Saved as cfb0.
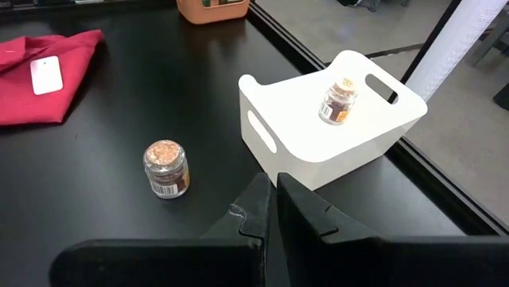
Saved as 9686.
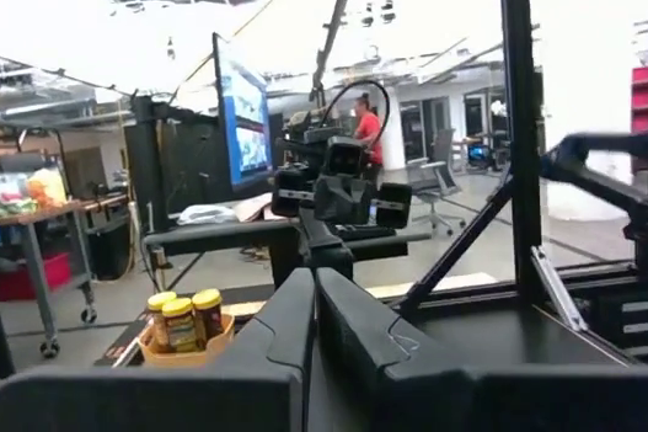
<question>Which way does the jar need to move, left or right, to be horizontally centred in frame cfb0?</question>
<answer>right</answer>
